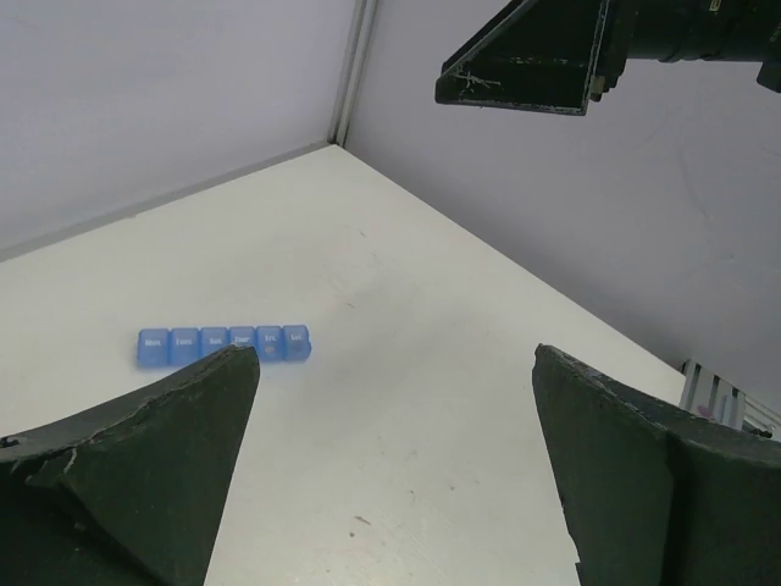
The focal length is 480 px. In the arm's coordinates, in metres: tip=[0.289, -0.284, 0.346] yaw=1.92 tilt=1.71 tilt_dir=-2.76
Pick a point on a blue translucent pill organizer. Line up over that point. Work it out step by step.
Blue translucent pill organizer: pixel (177, 347)
Where the gripper would land: below the image
Offset right in the image ≈ -0.145 m
Offset up in the image ≈ 0.219 m
Image right, in the arm's axes = (cos(yaw), sin(yaw)) = (cos(1.92), sin(1.92)) = (-0.342, 0.940)
Image up, in the arm's axes = (-sin(yaw), cos(yaw)) = (-0.940, -0.342)
Move = offset right · image right + offset up · image up = -0.145 · (-0.342, 0.940) + 0.219 · (-0.940, -0.342) = (-0.156, -0.211) m
Target = tip + move = (0.289, -0.284) + (-0.156, -0.211) = (0.133, -0.495) m
Distance to move = √((-0.156)² + (-0.211)²) = 0.262 m
Lined up before the move (within 0.02 m)? 0.262 ≥ 0.02, so no
